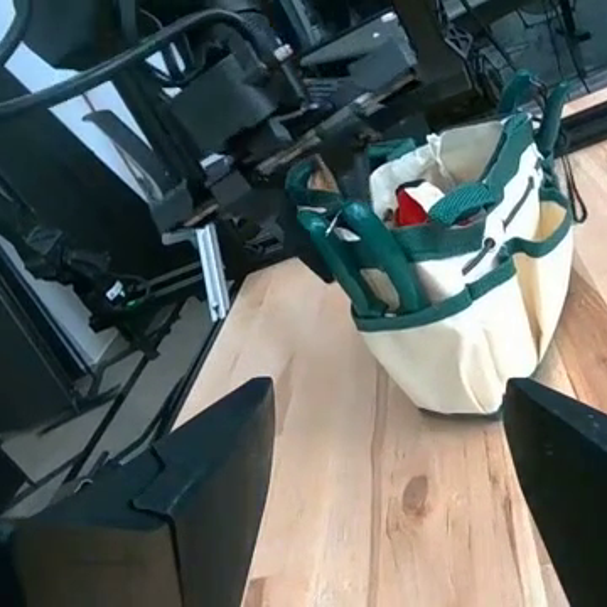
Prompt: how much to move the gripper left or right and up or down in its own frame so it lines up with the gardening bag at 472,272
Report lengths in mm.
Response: right 58mm / down 35mm

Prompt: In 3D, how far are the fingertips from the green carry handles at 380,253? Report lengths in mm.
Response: about 196mm

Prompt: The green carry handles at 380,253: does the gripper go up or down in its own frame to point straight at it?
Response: down

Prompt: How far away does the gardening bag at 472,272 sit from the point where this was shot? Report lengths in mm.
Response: about 304mm

